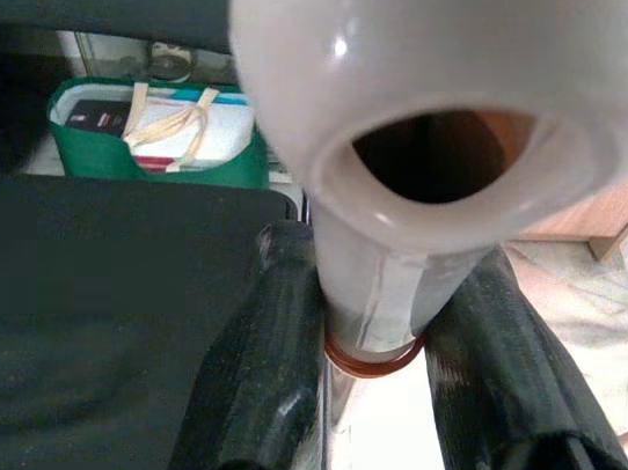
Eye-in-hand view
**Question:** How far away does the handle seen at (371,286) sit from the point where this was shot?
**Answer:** It's 0.064m away.

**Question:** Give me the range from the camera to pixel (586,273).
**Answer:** The depth is 1.007m.

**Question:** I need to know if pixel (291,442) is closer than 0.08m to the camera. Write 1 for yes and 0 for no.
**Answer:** 1

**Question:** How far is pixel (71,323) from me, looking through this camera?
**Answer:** It's 0.405m away.

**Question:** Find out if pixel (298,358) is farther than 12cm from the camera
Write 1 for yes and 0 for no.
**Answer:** 0

